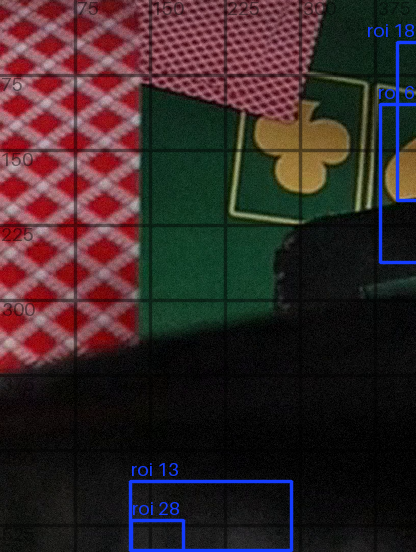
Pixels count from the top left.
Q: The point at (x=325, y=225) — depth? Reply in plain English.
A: It's about 4.4 inches away.
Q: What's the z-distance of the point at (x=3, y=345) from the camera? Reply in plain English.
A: The depth is 2.3 inches.
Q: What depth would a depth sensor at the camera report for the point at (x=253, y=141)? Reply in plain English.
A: Close to 9.0 inches.
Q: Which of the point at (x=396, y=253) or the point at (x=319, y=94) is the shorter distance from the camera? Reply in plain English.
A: It's the point at (x=396, y=253).
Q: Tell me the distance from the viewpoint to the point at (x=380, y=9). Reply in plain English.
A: Estimated at 9.4 inches.
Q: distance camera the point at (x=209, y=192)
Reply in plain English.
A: The depth is 8.9 inches.
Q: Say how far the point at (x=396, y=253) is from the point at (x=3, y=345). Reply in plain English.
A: roughly 2.8 inches
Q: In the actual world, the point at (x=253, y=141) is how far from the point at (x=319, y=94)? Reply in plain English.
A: Roughly 1.2 inches in a straight line.
